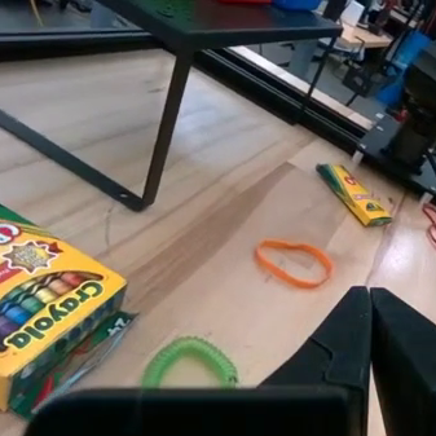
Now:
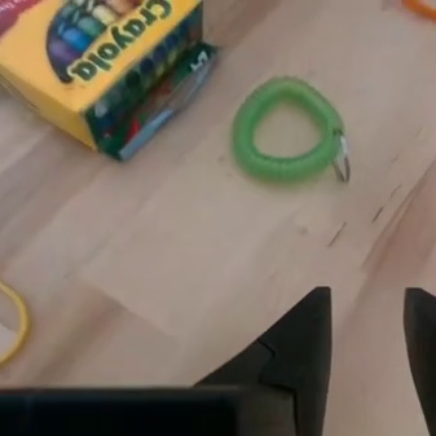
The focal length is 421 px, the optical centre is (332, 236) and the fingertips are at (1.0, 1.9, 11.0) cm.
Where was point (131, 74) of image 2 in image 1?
[60, 340]
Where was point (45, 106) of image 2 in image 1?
out of view
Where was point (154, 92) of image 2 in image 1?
[72, 353]
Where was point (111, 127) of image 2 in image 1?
[27, 387]
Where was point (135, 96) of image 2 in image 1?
[57, 358]
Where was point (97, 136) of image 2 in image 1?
[11, 397]
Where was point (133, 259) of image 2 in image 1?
out of view
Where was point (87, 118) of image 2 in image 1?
[12, 381]
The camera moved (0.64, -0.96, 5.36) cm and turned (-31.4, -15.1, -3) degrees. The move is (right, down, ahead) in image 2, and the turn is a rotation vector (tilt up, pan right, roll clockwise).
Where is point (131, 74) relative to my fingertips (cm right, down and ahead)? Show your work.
In image 1: (60, 340)
Lens distortion: small
Corrected for the turn = (60, 340) rotated by (31.4, 15.1, 3) degrees = (195, 93)
Shift in x = 195 - 131 = 64 px
Pixels from centre = 195 - 332 = -137 px
Depth = (focal length · move right - pixels from centre · move ahead) / shift = (421 · 0.64 - (-137) · 5.36) / 64 = (269.44 - (-734.32)) / 64 = 1003.76 / 64 = 15.7 cm
Right of the camera = (x - centre x) · depth / focal length = (131 - 332) · 15.7 / 421 = -7.5 cm
Down from the camera = (y - centre y) · depth / focal length = (74 - 236) · 15.7 / 421 = -6.0 cm
From the fingertips = (right, down, depth) - fingertips = (-7.5, -6.0, 15.7) - (1.0, 1.9, 11.0) = (-8.5, -7.9, 4.7) cm
Between the fingers? no
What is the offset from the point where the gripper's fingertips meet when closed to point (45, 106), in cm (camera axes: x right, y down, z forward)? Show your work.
In image 1: out of view, so can't triangulate
Depth by eye ≈ 15.1 cm
Right of the camera = (x - centre x) · depth / focal length = (45 - 332) · 15.1 / 421 = -10.3 cm
Down from the camera = (y - centre y) · depth / focal length = (106 - 236) · 15.1 / 421 = -4.7 cm
From the fingertips = (right, down, depth) - fingertips = (-10.3, -4.7, 15.1) - (1.0, 1.9, 11.0) = (-11.3, -6.6, 4.1) cm
Between the fingers? no
